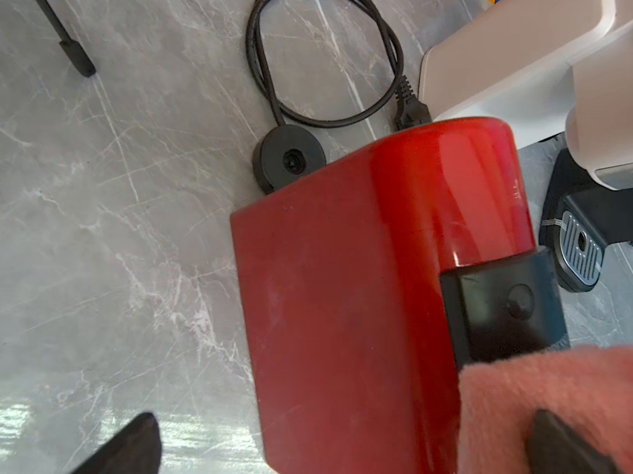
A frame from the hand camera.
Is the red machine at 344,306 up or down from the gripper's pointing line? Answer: down
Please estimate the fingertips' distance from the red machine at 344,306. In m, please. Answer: 0.089
